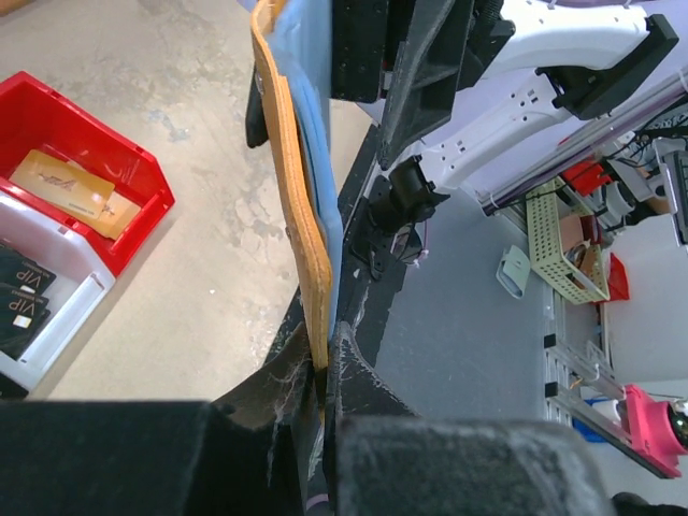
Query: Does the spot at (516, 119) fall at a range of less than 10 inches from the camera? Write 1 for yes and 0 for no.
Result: 0
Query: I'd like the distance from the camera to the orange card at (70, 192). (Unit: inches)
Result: The orange card at (70, 192) sits about 18 inches away.
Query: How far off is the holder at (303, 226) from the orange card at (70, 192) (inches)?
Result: It's about 18 inches.
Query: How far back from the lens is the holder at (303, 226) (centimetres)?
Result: Roughly 10 centimetres.
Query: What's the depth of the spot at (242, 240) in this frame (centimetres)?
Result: I'd say 57 centimetres.
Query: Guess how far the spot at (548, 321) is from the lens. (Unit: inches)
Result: The depth is 37 inches.
